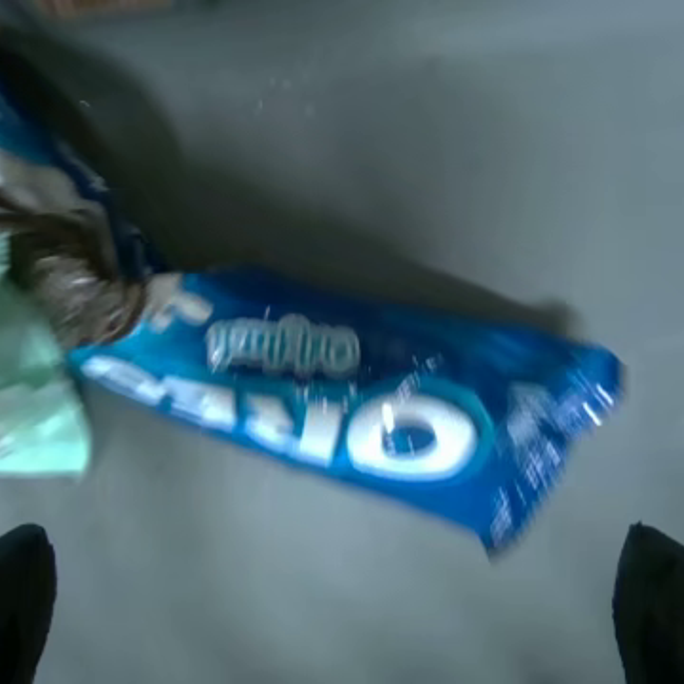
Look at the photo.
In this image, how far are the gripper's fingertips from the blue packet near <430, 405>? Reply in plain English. Close to 58 mm.
